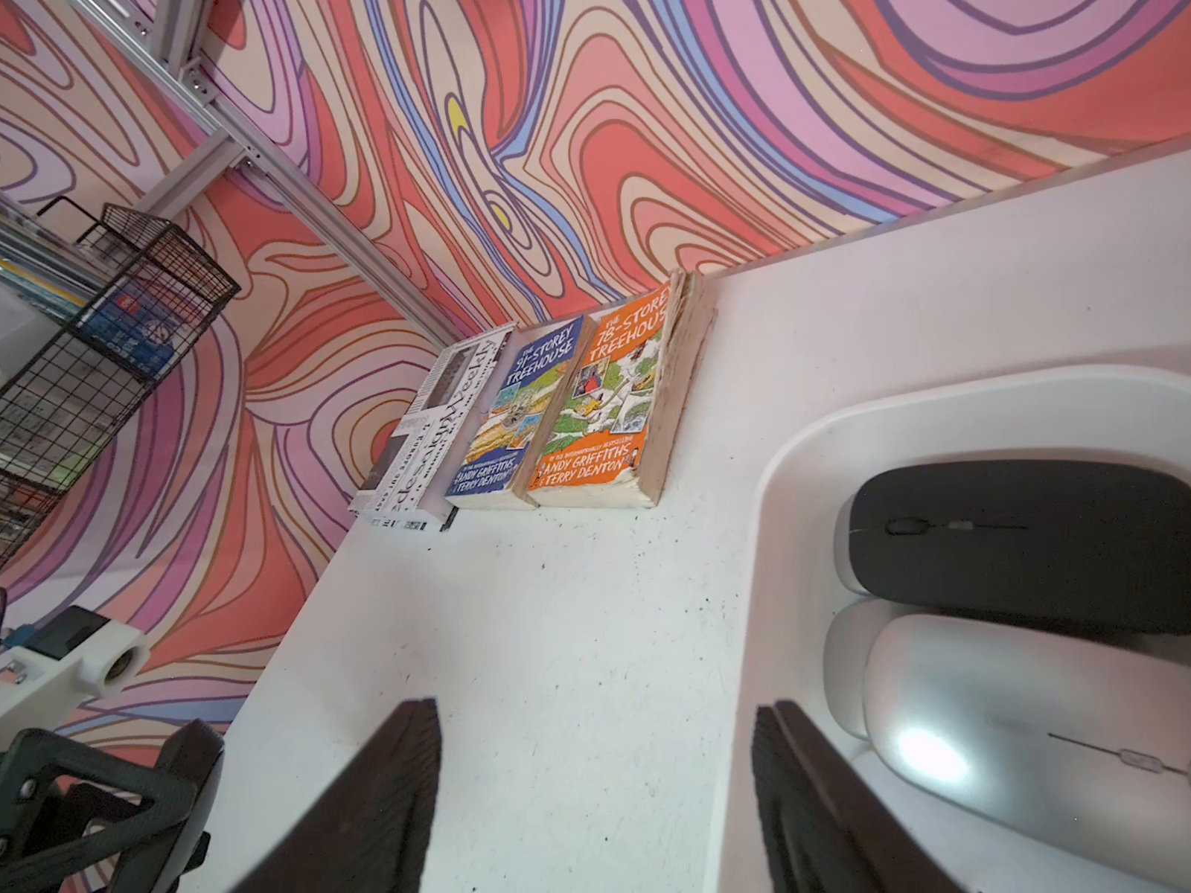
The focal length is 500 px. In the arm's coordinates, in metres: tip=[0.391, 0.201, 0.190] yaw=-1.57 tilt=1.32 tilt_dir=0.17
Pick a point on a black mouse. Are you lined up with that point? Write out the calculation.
Black mouse: pixel (1058, 544)
Going straight down, the gripper lands at: (857, 874)
Error right in the image ≈ 0.109 m
Error up in the image ≈ 0.073 m
Image right, in the arm's axes = (cos(yaw), sin(yaw)) = (cos(-1.57), sin(-1.57)) = (0.001, -1.000)
Image up, in the arm's axes = (-sin(yaw), cos(yaw)) = (1.000, 0.001)
Move = error right × image right + error up × image up = 0.109 × (0.001, -1.000) + 0.073 × (1.000, 0.001) = (0.073, -0.109) m
Target = tip + move = (0.391, 0.201) + (0.073, -0.109) = (0.464, 0.092) m
Distance to move = √(0.073² + (-0.109)²) = 0.131 m
Lined up (within 0.02 m)? 0.131 ≥ 0.02, so no
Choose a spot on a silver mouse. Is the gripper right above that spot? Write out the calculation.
Silver mouse: pixel (1123, 754)
Going straight down, the gripper lands at: (857, 874)
Error right in the image ≈ 0.092 m
Error up in the image ≈ 0.014 m
Image right, in the arm's axes = (cos(yaw), sin(yaw)) = (cos(-1.57), sin(-1.57)) = (0.001, -1.000)
Image up, in the arm's axes = (-sin(yaw), cos(yaw)) = (1.000, 0.001)
Move = error right × image right + error up × image up = 0.092 × (0.001, -1.000) + 0.014 × (1.000, 0.001) = (0.014, -0.092) m
Target = tip + move = (0.391, 0.201) + (0.014, -0.092) = (0.405, 0.109) m
Distance to move = √(0.014² + (-0.092)²) = 0.093 m
Lined up (within 0.02 m)? 0.093 ≥ 0.02, so no
